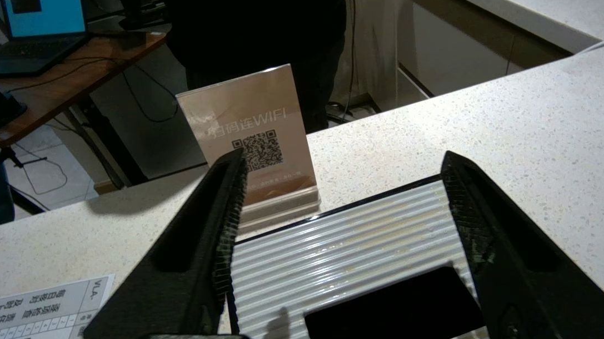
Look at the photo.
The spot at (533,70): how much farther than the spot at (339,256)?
The depth of the spot at (533,70) minus the depth of the spot at (339,256) comes out to 33.1 cm.
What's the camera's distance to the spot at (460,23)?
The estimated depth of the spot at (460,23) from the camera is 90.4 cm.
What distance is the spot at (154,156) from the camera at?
Measured from the camera, the spot at (154,156) is 158.7 cm away.
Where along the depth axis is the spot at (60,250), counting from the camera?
The image puts the spot at (60,250) at a depth of 42.3 cm.
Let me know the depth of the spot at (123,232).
The camera sees the spot at (123,232) at a depth of 42.8 cm.
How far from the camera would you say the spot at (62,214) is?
The spot at (62,214) is at a depth of 46.9 cm.
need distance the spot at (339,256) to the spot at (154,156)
The estimated distance from the spot at (154,156) to the spot at (339,256) is 156.1 cm.
